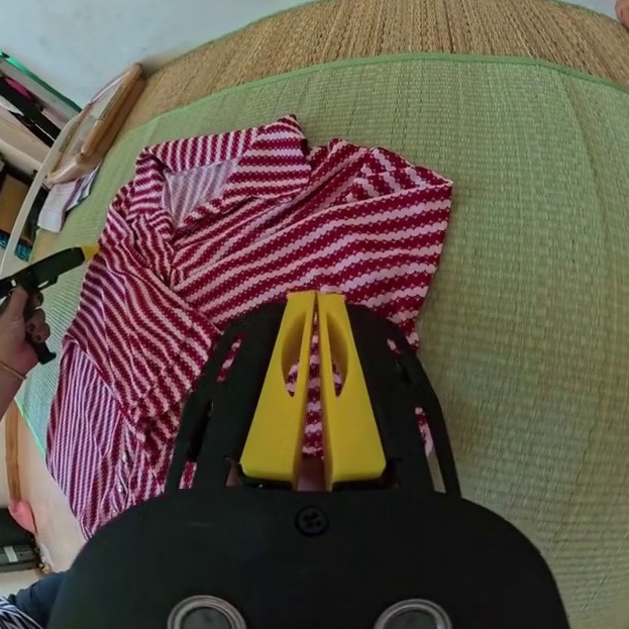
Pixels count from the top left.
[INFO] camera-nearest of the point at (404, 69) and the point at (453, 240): point at (453, 240)
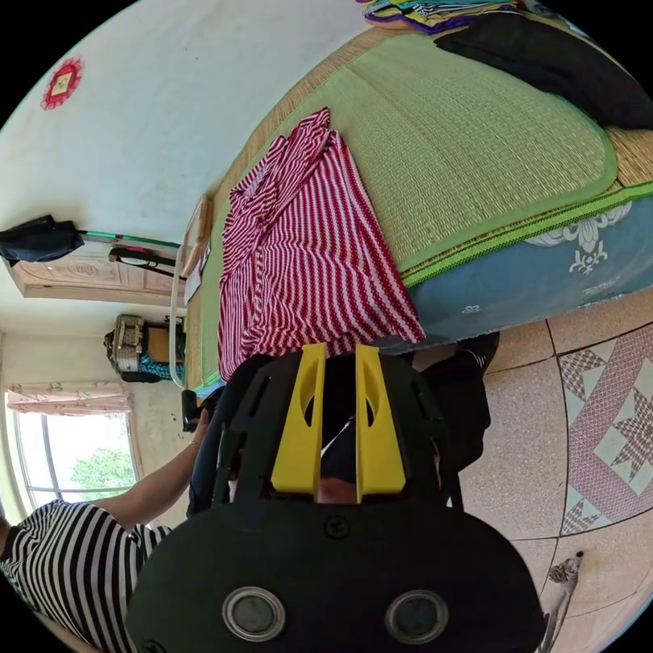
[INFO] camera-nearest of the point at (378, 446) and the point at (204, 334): point at (378, 446)
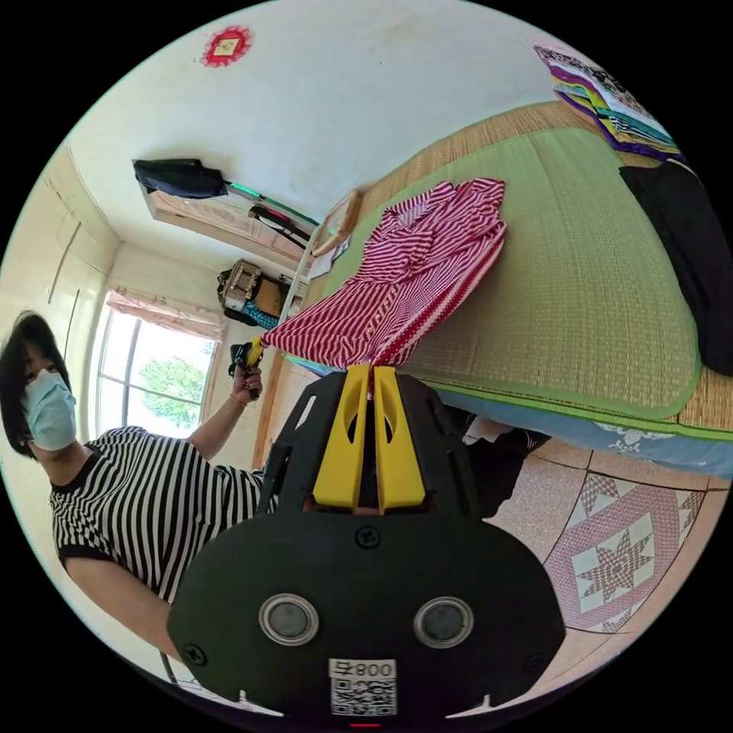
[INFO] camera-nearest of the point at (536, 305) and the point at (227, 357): point at (536, 305)
